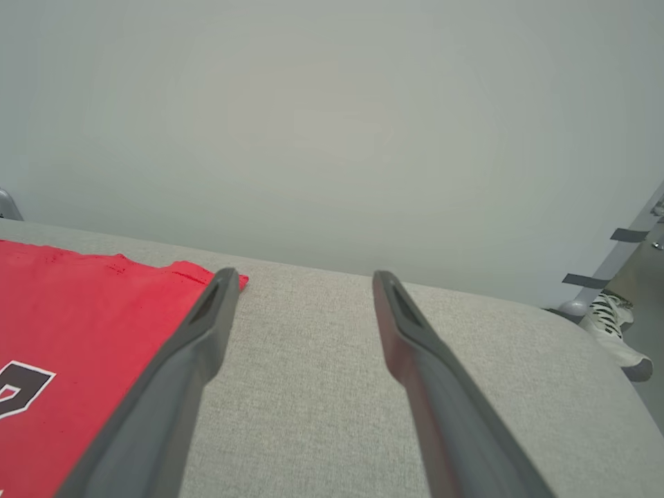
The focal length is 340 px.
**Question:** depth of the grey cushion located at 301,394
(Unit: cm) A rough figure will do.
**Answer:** about 27cm

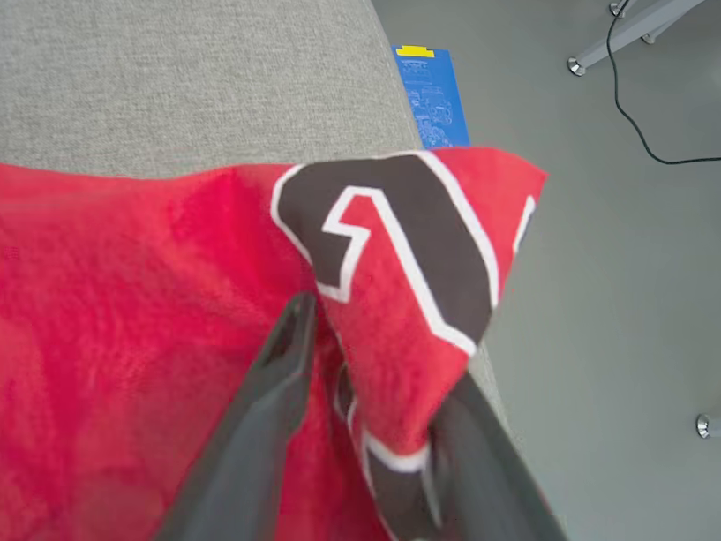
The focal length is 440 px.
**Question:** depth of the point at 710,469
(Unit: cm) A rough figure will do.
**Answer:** about 85cm

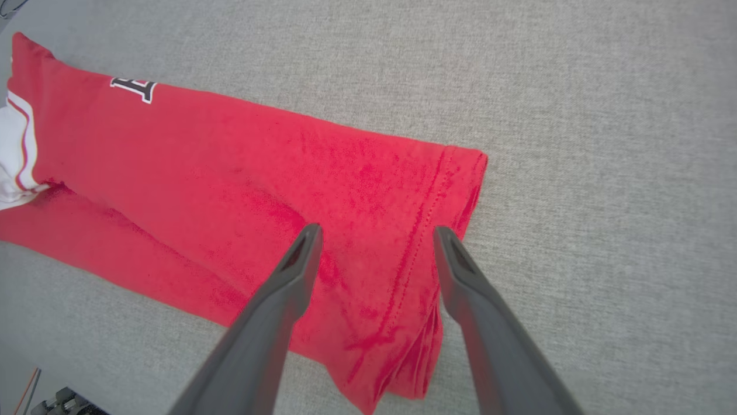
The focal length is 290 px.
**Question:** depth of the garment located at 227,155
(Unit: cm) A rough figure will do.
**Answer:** about 18cm

